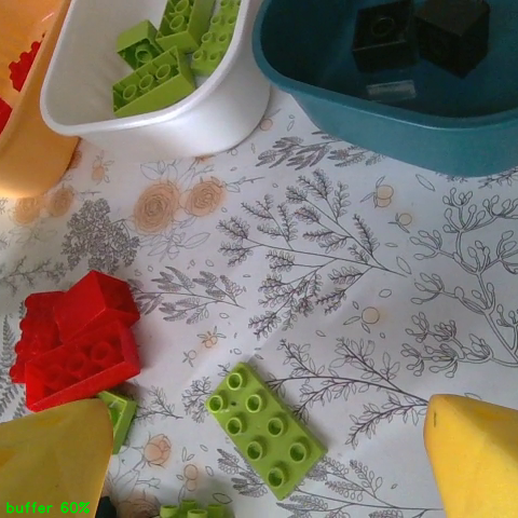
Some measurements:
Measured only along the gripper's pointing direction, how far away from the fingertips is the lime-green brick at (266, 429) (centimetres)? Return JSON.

{"estimate_cm": 8.2}

